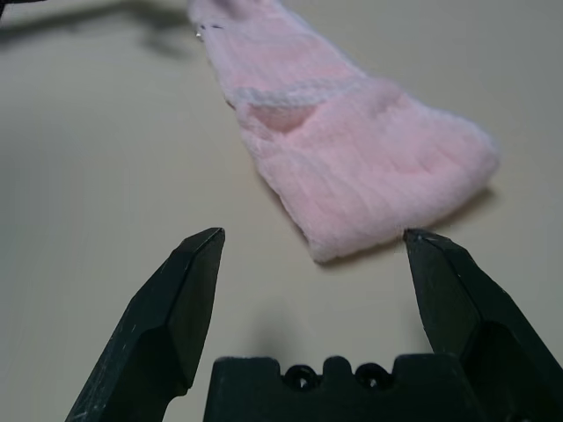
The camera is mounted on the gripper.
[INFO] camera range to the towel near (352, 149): 0.228 meters.
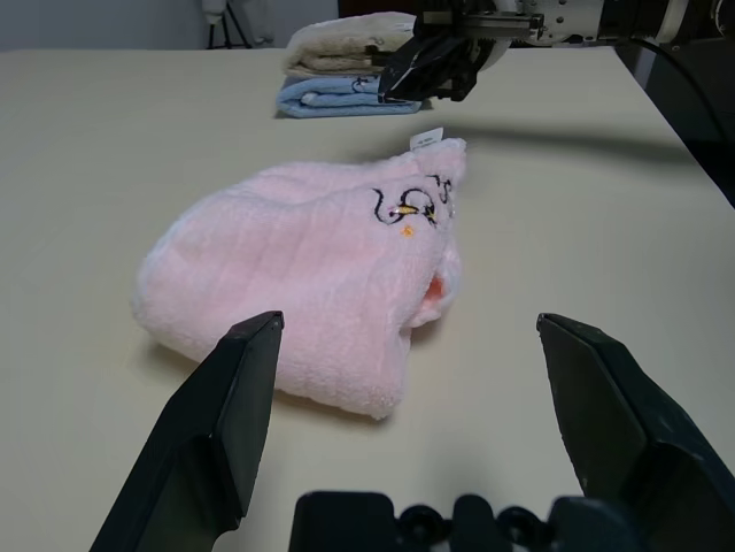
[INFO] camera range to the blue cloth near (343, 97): 0.491 meters.
